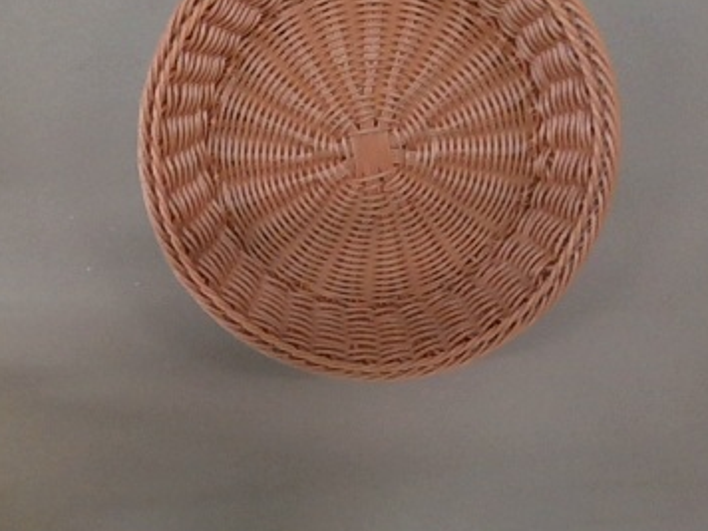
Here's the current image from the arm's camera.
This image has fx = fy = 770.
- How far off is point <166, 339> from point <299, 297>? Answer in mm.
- around 109 mm
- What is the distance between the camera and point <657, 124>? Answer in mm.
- around 528 mm
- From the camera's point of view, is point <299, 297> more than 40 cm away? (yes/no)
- yes
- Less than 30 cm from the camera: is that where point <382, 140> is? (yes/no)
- no
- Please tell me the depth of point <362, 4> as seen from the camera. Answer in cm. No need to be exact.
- around 49 cm
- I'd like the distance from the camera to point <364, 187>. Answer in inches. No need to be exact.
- around 21 in
